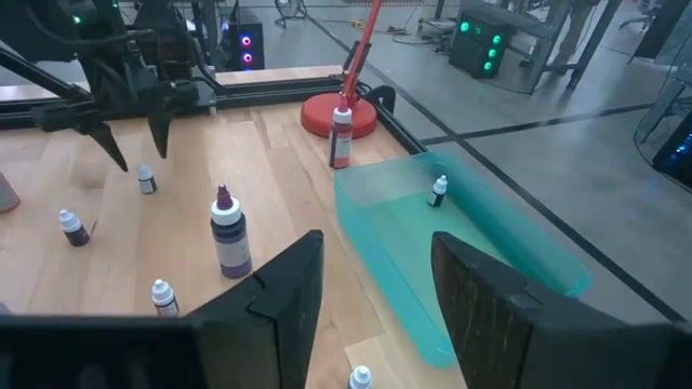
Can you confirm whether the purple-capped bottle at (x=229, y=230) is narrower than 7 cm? Yes.
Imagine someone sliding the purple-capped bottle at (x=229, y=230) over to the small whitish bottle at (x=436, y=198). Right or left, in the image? right
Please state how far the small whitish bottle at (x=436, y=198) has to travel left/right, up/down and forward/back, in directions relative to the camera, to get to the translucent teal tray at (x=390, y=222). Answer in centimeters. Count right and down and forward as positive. -6.8, 3.2, -2.2
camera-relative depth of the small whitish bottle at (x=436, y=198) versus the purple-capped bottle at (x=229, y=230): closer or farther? farther
